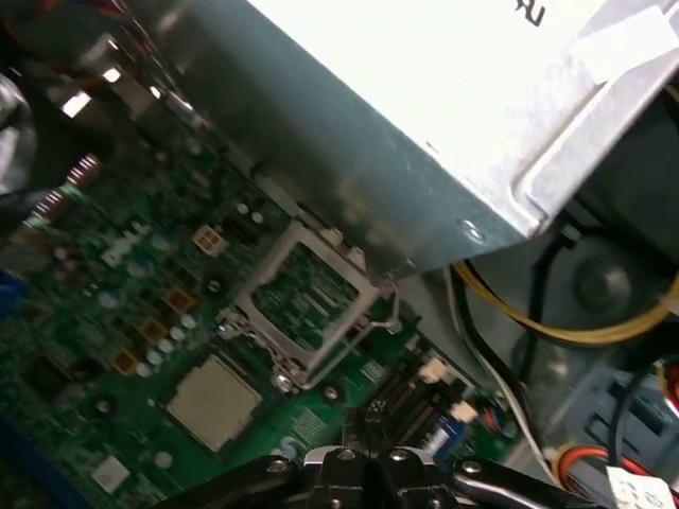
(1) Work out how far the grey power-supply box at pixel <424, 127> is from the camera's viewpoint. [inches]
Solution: About 2.6 inches from the camera.
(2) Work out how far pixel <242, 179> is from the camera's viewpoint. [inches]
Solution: About 8.2 inches from the camera.
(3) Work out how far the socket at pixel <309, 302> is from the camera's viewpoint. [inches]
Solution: About 8.0 inches from the camera.
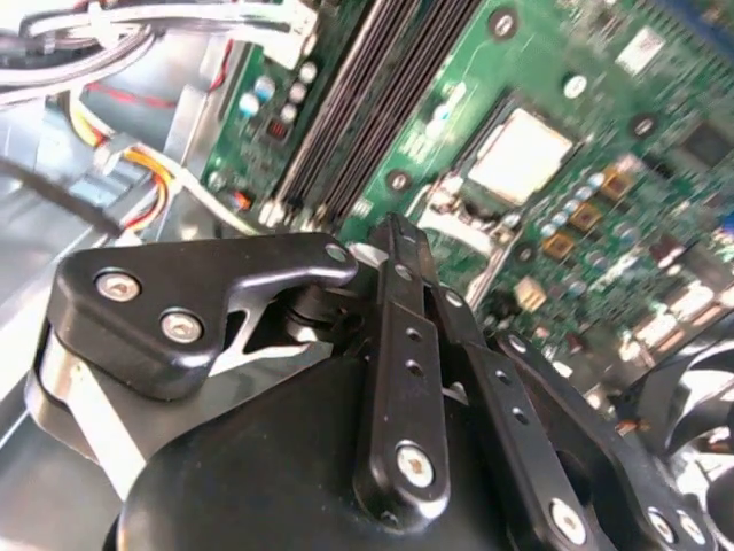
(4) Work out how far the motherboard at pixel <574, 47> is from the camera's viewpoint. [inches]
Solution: About 6.9 inches from the camera.
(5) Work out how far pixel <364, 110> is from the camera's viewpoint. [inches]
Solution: About 7.5 inches from the camera.
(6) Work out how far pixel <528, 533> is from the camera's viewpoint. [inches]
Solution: About 2.5 inches from the camera.
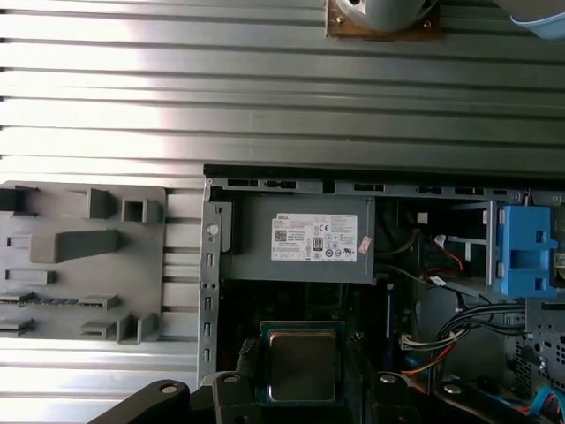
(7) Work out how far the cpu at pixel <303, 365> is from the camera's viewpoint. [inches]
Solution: About 5.9 inches from the camera.
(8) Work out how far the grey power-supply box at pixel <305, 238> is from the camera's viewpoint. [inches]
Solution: About 12.6 inches from the camera.
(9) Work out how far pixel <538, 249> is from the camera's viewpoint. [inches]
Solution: About 12.2 inches from the camera.
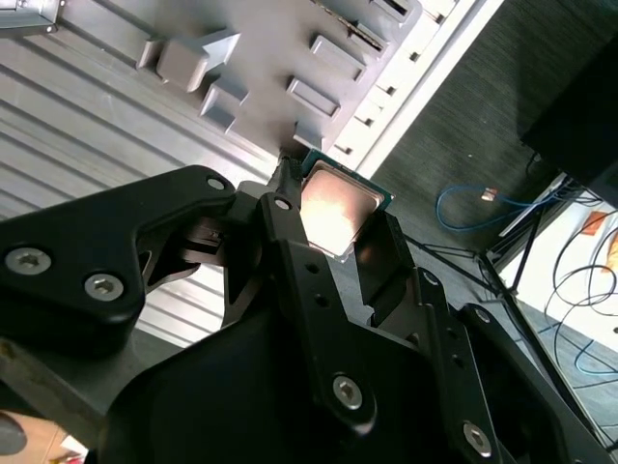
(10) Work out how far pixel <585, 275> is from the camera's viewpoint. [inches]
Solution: About 54.9 inches from the camera.
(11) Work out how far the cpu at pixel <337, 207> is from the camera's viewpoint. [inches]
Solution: About 5.9 inches from the camera.
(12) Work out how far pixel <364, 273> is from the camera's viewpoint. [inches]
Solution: About 5.7 inches from the camera.
